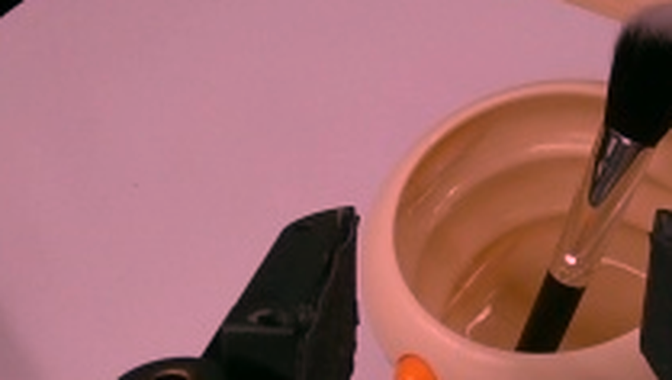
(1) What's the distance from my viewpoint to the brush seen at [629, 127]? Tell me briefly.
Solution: Approximately 163 millimetres.
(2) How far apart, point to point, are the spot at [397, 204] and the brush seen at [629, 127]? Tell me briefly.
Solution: About 62 millimetres, straight-line.
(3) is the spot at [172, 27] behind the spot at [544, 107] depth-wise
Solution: yes
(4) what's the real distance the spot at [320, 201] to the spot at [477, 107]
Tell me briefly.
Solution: That's roughly 145 millimetres.
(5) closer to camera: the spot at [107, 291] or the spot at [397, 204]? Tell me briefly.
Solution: The spot at [397, 204] sits closer.
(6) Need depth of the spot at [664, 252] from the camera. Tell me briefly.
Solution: Depth: 87 millimetres.
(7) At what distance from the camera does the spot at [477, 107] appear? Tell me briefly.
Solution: 197 millimetres.
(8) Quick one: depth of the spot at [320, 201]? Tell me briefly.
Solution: It's about 330 millimetres away.
